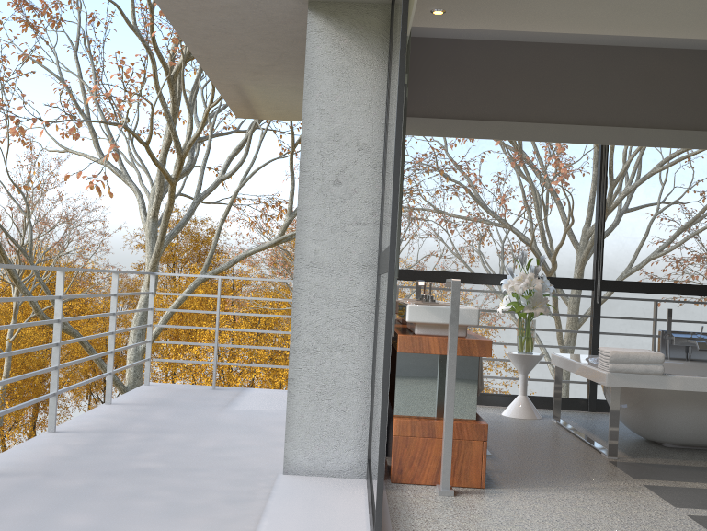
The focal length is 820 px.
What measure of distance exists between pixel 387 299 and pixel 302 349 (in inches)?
52.9

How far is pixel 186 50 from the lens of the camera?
52.0 feet

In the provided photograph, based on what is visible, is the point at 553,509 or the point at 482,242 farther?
the point at 482,242

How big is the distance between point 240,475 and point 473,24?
3521 millimetres

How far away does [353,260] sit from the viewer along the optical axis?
396 centimetres

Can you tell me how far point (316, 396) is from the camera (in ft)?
13.0

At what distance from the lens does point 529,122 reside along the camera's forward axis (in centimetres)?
673

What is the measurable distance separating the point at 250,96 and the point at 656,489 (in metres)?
3.89

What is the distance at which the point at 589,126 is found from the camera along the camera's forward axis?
22.1 feet

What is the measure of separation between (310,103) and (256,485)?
183 centimetres

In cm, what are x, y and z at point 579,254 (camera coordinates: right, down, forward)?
(524, -26, 1909)

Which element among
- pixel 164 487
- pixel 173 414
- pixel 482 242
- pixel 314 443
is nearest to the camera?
pixel 164 487

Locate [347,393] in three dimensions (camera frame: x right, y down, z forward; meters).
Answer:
(-0.03, 0.62, 3.95)

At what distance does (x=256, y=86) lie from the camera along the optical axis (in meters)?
5.81

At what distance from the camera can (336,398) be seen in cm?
395

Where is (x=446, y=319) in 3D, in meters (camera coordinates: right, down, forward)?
(0.45, 0.26, 3.95)

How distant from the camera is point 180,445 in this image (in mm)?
4457

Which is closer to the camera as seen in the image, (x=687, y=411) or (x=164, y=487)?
(x=164, y=487)

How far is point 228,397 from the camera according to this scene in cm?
637

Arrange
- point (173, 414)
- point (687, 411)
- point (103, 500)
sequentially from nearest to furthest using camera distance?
point (103, 500) < point (687, 411) < point (173, 414)

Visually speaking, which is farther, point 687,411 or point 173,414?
point 173,414

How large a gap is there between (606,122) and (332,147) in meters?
3.57

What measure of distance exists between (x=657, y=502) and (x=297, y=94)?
369 cm
